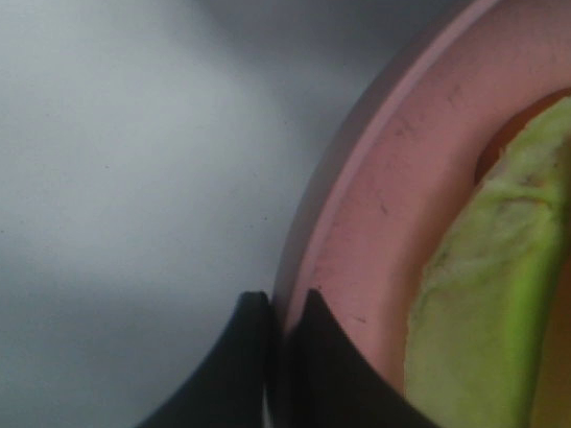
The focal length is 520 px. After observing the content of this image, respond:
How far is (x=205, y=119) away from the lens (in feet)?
0.81

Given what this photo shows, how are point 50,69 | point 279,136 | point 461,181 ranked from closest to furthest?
point 461,181 < point 50,69 < point 279,136

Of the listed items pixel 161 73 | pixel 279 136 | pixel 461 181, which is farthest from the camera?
pixel 279 136

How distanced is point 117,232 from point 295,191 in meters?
0.09

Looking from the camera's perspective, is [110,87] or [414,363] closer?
[414,363]

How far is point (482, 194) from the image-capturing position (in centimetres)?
12.4

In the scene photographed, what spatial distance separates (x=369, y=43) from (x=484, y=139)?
0.565 ft

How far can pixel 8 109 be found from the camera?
0.692 feet

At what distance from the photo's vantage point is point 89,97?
0.22m

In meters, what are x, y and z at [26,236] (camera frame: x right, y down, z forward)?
(-0.110, 0.009, 0.223)

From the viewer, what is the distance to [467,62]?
0.375 ft

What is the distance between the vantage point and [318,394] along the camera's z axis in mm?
78

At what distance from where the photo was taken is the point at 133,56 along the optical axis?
22.8 cm

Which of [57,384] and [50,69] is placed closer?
[50,69]

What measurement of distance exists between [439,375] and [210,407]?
7.4 cm

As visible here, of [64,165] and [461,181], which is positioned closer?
[461,181]

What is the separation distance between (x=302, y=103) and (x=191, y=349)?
0.14m

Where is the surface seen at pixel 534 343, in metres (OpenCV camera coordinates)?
(0.057, 0.030, 0.123)

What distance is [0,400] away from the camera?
0.23m

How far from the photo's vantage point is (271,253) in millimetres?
278

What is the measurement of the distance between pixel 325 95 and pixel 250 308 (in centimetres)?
19.0

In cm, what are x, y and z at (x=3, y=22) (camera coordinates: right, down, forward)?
(-11.2, -7.6, 20.5)

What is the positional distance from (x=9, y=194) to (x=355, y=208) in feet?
0.54
